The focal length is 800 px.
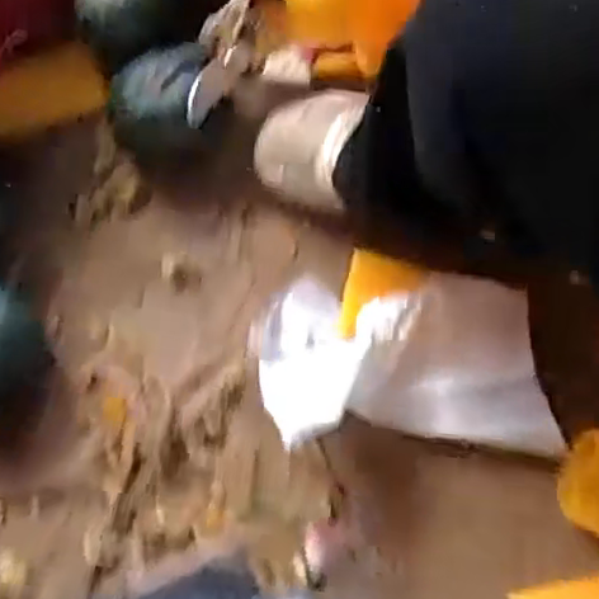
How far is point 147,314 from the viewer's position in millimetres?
658

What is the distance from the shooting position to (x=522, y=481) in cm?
60.5

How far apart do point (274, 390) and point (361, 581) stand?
0.514 ft

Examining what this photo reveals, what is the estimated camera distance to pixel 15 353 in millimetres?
641

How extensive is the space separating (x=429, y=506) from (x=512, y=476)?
65mm

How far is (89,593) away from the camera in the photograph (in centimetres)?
61.3

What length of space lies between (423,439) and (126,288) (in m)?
0.26

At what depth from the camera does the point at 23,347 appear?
64.2 centimetres

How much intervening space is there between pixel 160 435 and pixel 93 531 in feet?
0.27

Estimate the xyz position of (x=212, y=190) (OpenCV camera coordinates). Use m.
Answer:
(-0.072, -0.092, 0.672)

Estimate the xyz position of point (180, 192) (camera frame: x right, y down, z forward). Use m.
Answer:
(-0.098, -0.090, 0.670)

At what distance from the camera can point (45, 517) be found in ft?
2.13

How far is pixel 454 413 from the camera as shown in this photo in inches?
23.75

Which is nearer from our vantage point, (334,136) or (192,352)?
(334,136)

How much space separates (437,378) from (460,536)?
0.382 ft

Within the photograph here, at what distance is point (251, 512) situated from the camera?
2.034 feet

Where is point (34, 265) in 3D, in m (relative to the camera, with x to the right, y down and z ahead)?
(-0.203, -0.028, 0.639)

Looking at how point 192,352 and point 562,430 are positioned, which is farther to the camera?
point 192,352

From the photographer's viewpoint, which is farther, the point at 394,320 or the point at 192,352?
the point at 192,352

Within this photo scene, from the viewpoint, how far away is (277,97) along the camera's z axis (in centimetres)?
63.7

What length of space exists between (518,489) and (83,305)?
1.178 ft
